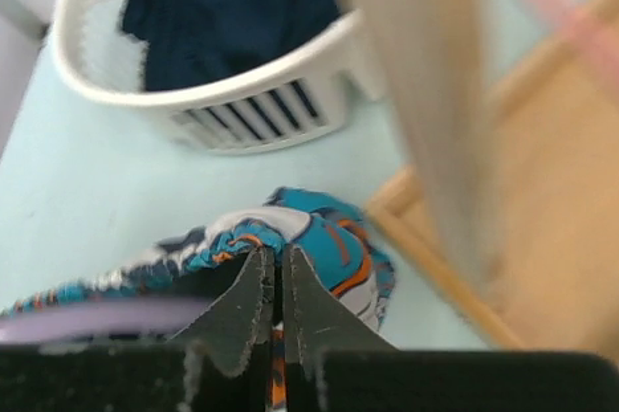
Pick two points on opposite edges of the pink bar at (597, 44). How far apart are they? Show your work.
Physical size ≈ 3.7 cm
Edge pixels: (585, 58), (610, 30)
Apparent size = sqrt((610 - 585)^2 + (58 - 30)^2) = 38 px
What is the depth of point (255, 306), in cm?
9.9
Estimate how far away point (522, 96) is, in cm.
49.4
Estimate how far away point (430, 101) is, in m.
0.185
